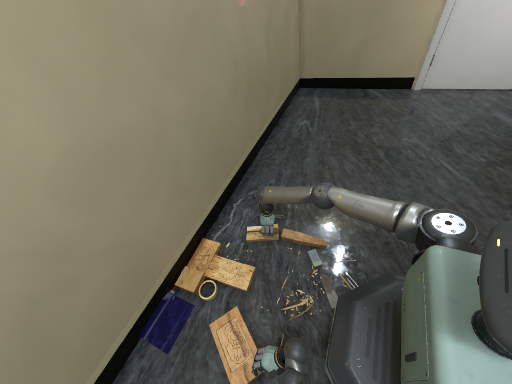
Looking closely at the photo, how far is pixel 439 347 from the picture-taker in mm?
351

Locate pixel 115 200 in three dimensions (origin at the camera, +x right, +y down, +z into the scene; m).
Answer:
(-0.497, 0.030, 0.753)

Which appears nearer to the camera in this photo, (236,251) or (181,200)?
(181,200)

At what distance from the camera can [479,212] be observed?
44.35 inches

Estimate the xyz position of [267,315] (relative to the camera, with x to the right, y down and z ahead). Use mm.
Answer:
(52, 562, 967)

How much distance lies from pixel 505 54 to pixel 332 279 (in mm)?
2258

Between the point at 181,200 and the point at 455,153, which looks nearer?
the point at 181,200

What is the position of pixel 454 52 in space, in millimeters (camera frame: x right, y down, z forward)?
(1642, -1154, 1759)

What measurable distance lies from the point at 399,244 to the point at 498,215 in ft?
1.779

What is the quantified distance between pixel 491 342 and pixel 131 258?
1.019m

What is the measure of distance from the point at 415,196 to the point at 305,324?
0.970 m

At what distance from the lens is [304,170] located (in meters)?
1.556

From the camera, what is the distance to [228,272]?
1107 millimetres

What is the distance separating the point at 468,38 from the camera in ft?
5.486

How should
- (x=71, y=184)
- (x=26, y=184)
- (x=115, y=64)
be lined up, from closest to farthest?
(x=26, y=184) → (x=71, y=184) → (x=115, y=64)

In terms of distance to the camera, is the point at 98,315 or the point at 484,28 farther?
the point at 484,28

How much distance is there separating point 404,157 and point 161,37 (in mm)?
1581

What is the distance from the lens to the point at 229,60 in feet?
3.887

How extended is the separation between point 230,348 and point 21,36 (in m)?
1.161

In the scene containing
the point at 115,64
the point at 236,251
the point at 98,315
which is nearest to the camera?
the point at 115,64

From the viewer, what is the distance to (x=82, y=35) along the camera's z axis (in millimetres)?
579

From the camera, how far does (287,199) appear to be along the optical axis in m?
0.857

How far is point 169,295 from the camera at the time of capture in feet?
3.587
